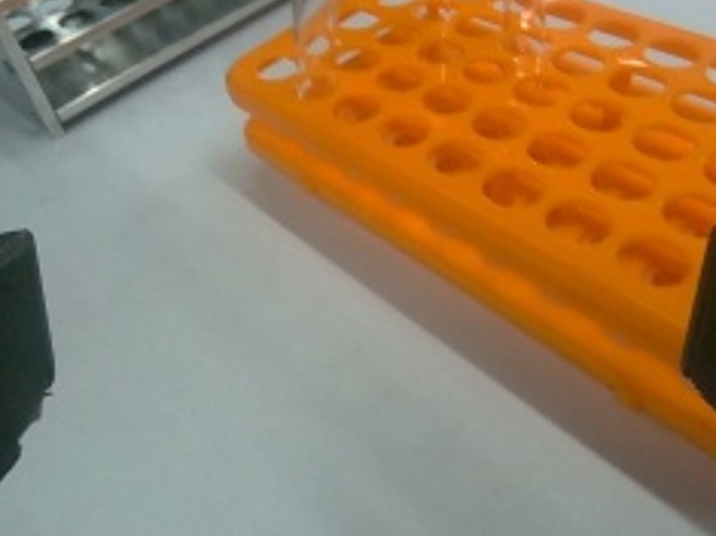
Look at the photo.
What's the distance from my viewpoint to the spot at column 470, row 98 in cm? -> 23.4cm
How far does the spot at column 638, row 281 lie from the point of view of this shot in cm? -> 17.5cm
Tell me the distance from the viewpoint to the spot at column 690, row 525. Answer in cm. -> 18.2cm
